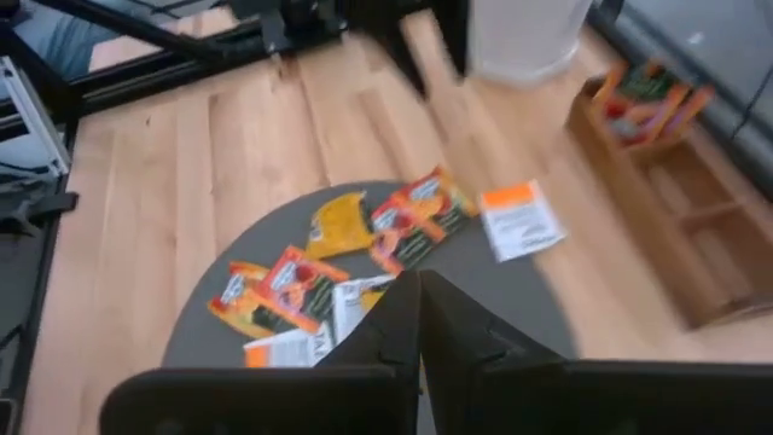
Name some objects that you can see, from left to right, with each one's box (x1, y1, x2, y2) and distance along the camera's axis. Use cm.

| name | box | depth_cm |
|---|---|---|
| round gray mat | [163, 182, 575, 367] | 35.4 |
| yellow packet | [208, 262, 297, 338] | 37.1 |
| white and orange packet | [244, 323, 333, 369] | 35.2 |
| red and orange packet | [255, 246, 349, 334] | 37.8 |
| yellow packet | [306, 192, 373, 260] | 40.2 |
| red and orange packet | [371, 196, 446, 274] | 39.2 |
| red and orange packet | [395, 166, 478, 236] | 40.8 |
| white plastic container | [469, 0, 593, 86] | 43.2 |
| white and orange packet | [481, 180, 565, 262] | 38.7 |
| wooden box | [568, 81, 773, 326] | 34.5 |
| red and orange packet | [593, 60, 714, 145] | 37.3 |

